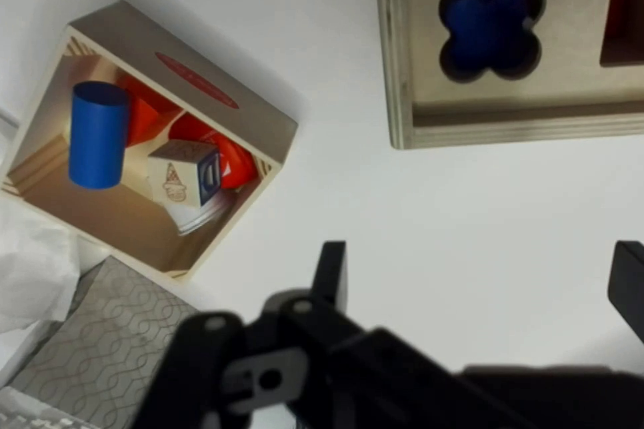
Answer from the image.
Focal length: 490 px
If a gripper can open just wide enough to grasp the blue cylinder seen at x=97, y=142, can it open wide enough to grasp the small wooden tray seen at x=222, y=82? no
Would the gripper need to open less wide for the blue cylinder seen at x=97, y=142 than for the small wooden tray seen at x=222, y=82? yes
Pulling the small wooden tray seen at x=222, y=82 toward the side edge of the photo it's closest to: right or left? left
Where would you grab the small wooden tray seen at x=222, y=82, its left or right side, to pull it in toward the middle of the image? right
